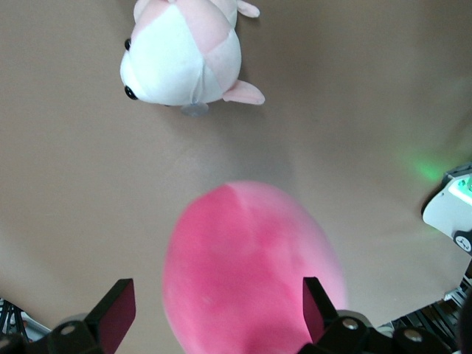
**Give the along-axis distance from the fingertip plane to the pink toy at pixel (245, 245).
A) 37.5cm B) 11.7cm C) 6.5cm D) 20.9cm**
C

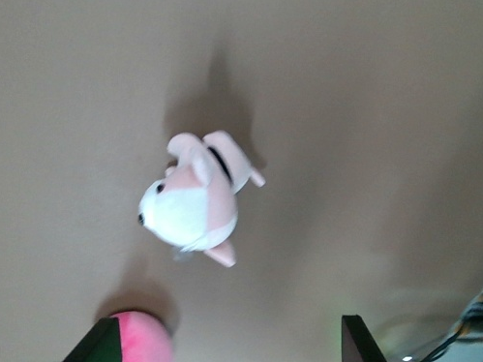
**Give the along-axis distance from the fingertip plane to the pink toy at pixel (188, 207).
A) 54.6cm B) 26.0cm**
B

